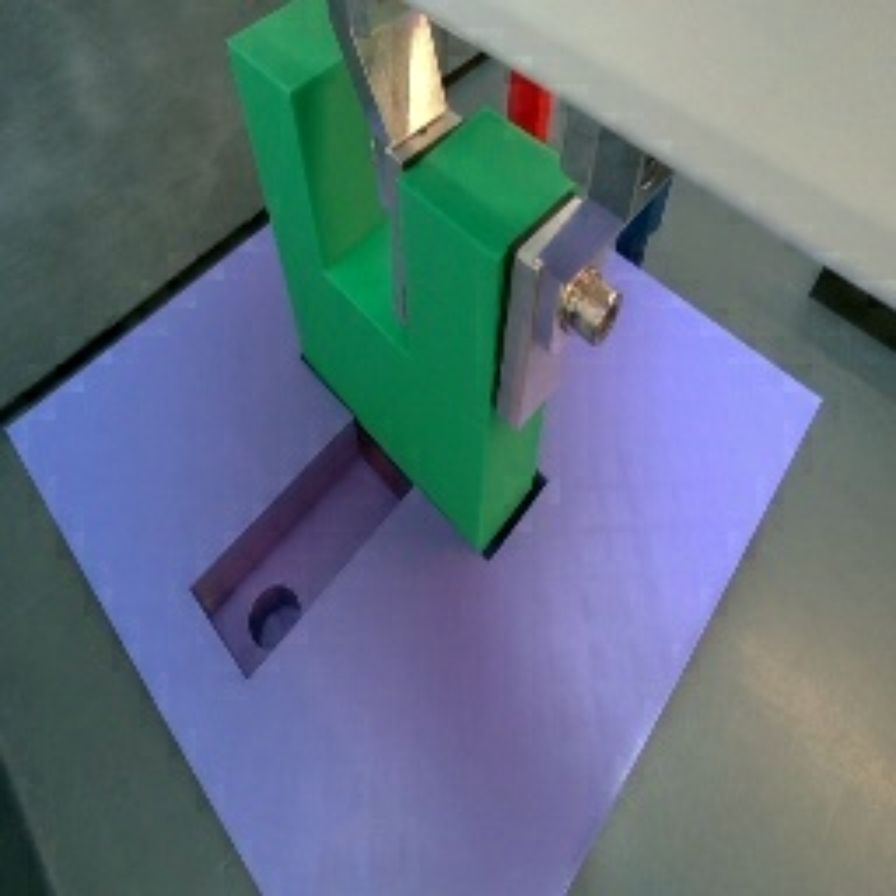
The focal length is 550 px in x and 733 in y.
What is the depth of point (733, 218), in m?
0.35
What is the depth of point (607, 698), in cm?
16.7
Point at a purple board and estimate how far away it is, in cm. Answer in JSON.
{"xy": [446, 719], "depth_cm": 16.5}
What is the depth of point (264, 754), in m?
0.16
